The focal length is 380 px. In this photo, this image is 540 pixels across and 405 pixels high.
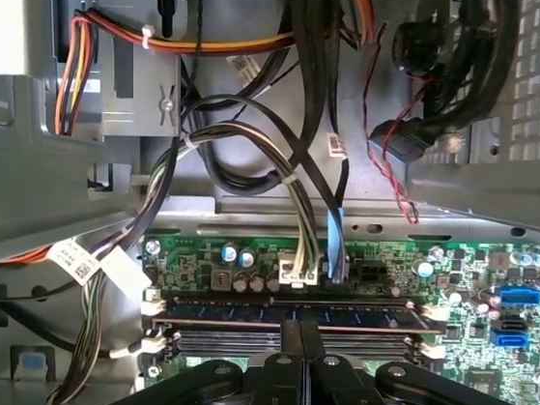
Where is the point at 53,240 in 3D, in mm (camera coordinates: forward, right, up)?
(119, -68, -12)

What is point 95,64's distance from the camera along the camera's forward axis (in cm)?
20.3

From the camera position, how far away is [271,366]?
10.8 centimetres

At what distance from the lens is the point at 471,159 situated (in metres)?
0.147

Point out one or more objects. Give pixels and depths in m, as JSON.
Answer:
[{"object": "ram", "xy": [380, 313], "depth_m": 0.194}]

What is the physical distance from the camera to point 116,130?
6.51 inches

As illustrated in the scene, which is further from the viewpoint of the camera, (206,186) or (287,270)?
(206,186)

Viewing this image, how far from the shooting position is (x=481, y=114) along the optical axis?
0.441 ft

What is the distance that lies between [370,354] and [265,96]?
0.148 m

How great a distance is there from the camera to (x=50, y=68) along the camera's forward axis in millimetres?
201

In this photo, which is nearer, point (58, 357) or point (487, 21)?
point (487, 21)

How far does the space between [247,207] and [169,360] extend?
9.4 cm

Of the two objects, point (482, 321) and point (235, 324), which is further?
point (482, 321)

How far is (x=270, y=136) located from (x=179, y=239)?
0.252 ft

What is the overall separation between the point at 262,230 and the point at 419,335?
102 mm

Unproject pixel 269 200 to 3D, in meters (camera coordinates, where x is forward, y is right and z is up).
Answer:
(0.221, -0.001, 0.001)

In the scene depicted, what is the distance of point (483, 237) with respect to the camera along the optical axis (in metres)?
0.218

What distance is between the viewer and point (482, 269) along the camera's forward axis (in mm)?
213
